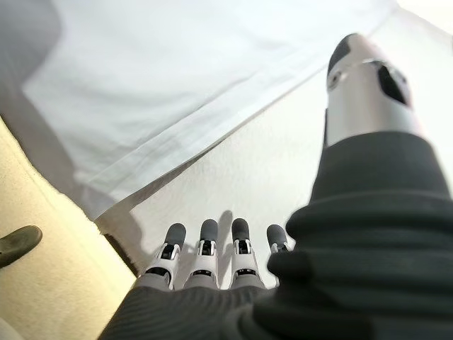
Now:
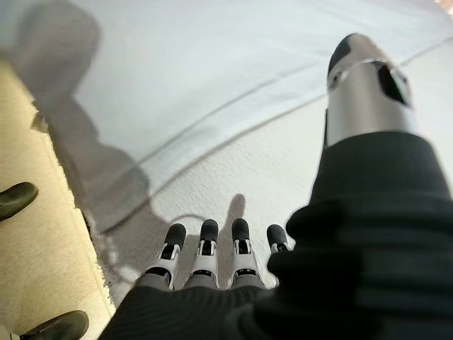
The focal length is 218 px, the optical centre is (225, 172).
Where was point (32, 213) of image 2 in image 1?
[41, 256]
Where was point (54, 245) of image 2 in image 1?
[73, 283]
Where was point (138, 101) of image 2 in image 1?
[157, 114]
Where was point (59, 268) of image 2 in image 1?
[84, 305]
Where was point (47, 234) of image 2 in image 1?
[62, 274]
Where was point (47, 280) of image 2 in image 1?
[75, 321]
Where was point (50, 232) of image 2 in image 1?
[66, 271]
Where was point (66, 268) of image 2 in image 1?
[93, 303]
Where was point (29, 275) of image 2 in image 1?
[54, 320]
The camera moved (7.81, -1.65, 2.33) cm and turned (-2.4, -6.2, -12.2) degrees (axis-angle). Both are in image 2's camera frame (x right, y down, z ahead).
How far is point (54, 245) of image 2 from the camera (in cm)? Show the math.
Same point in image 1: (73, 283)
Lens distortion: small
With the camera's turn undone = (73, 283) rotated by (2.4, 6.2, 12.2) degrees = (91, 236)
Shift in x = 91 - 54 = 37 px
Pixels from centre = 91 - 225 = -134 px
Depth = (focal length * move right - pixels from centre * move ahead) / shift = (218 * 7.81 - (-134) * 2.33) / 37 = (1702.58 - (-312.22)) / 37 = 2014.8 / 37 = 54.5 cm
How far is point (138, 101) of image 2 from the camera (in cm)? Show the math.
Same point in image 1: (157, 114)
Lens distortion: small
With the camera's turn undone = (157, 114) rotated by (2.4, 6.2, 12.2) degrees = (196, 95)
Shift in x = 196 - 138 = 58 px
Pixels from centre = 196 - 225 = -29 px
Depth = (focal length * move right - pixels from centre * move ahead) / shift = (218 * 7.81 - (-29) * 2.33) / 58 = (1702.58 - (-67.57)) / 58 = 1770.15 / 58 = 30.5 cm
